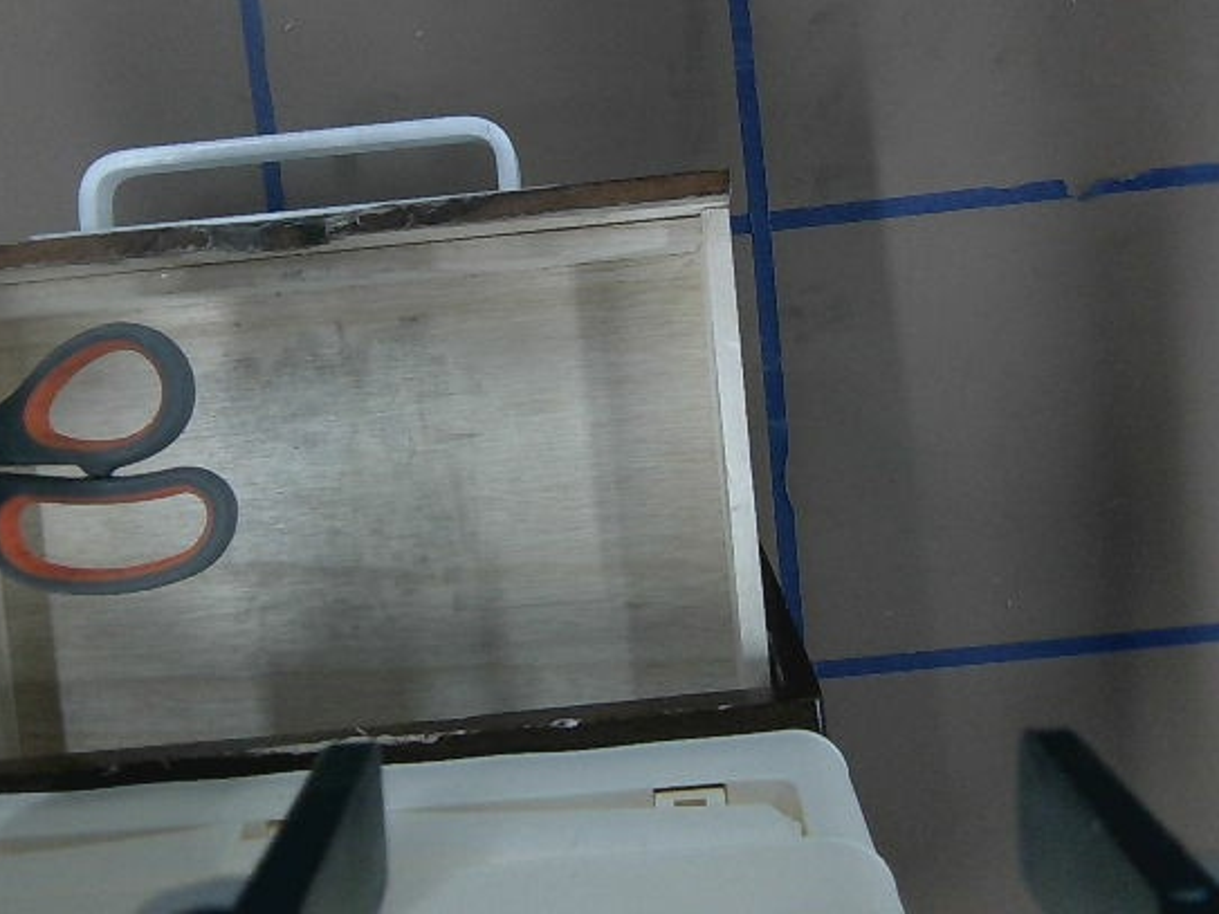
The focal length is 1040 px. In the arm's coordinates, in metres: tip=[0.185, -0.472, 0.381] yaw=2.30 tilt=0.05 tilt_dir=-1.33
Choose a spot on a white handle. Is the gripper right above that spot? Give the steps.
White handle: at (113, 167)
Going straight down, the gripper lands at: (674, 472)
Error right in the picture ≈ -0.213 m
Error up in the picture ≈ 0.123 m
Picture right, in the arm's axes = (cos(yaw), sin(yaw)) = (cos(2.30), sin(2.30)) = (-0.666, 0.746)
Picture up, in the arm's axes = (-sin(yaw), cos(yaw)) = (-0.746, -0.666)
Move = error right × picture right + error up × picture up = -0.213 × (-0.666, 0.746) + 0.123 × (-0.746, -0.666) = (0.050, -0.241) m
Goal = tip + move = (0.185, -0.472) + (0.050, -0.241) = (0.235, -0.713) m
Distance to move = √(0.050² + (-0.241)²) = 0.246 m
Lined up (within 0.02 m)? 0.246 ≥ 0.02, so no
